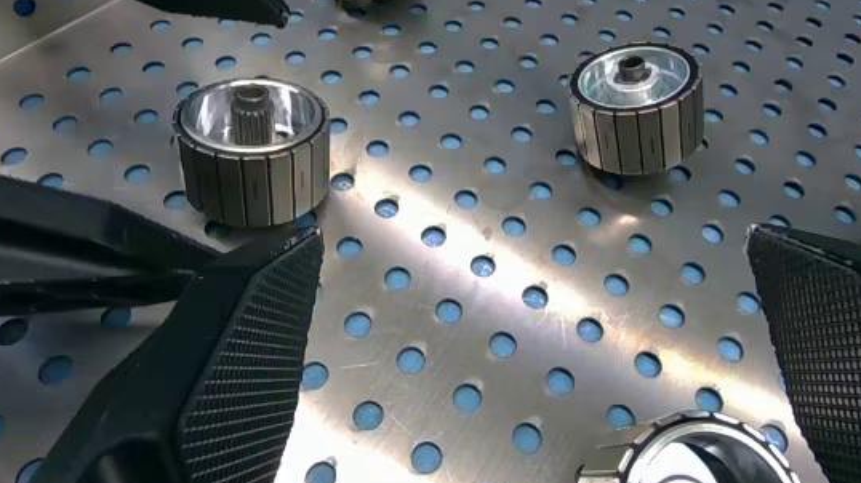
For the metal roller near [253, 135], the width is 36 mm.
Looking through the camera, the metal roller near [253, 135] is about 164 mm away.
